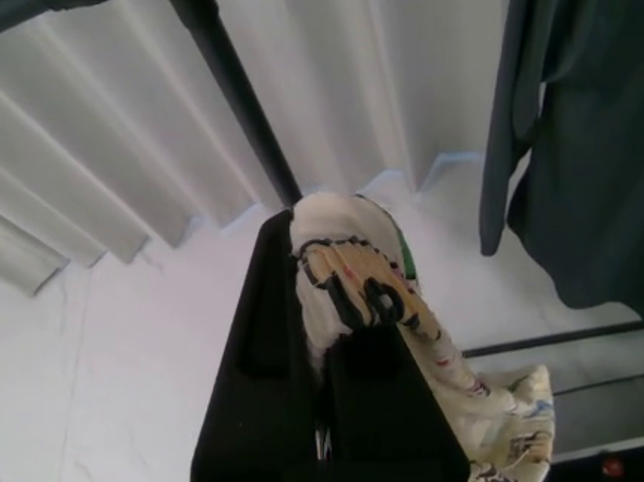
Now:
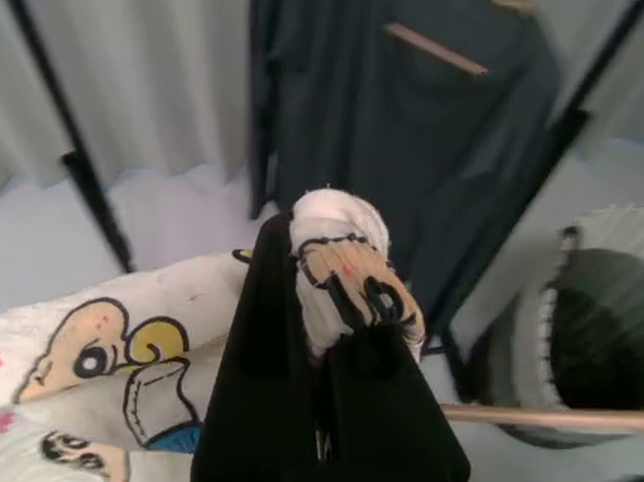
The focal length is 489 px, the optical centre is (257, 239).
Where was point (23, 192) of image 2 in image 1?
[203, 235]
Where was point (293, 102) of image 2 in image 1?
[585, 133]
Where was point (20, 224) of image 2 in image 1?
[208, 267]
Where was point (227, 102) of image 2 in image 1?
[414, 102]
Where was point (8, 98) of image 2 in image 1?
[179, 149]
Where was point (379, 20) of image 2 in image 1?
out of view
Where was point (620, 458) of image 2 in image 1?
out of view
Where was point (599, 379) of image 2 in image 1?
out of view
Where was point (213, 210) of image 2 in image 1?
[409, 222]
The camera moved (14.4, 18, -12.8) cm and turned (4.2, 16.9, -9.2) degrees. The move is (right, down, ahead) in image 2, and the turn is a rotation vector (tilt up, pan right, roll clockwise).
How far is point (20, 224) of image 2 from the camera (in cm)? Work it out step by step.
Same point in image 1: (208, 267)
Lens distortion: small
With the camera's turn undone = (208, 267) rotated by (-4.2, -16.9, 9.2) degrees = (46, 286)
Parallax in y = 286 - 224 = 62 px
Pixels from centre = 286 - 239 = 47 px
Depth = (focal length * move down - pixels from centre * move ahead) / parallax = (489 * 18 - 47 * (-12.8)) / 62 = (8802 - (-601.6)) / 62 = 9403.6 / 62 = 151.7 cm
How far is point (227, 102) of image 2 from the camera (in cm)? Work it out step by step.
Same point in image 1: (414, 102)
Lens distortion: small
With the camera's turn undone = (414, 102) rotated by (-4.2, -16.9, 9.2) degrees = (279, 160)
Parallax in y = 160 - 102 = 58 px
Pixels from centre = 160 - 239 = -79 px
Depth = (focal length * move down - pixels from centre * move ahead) / parallax = (489 * 18 - (-79) * (-12.8)) / 58 = (8802 - 1011.2) / 58 = 7790.8 / 58 = 134.3 cm
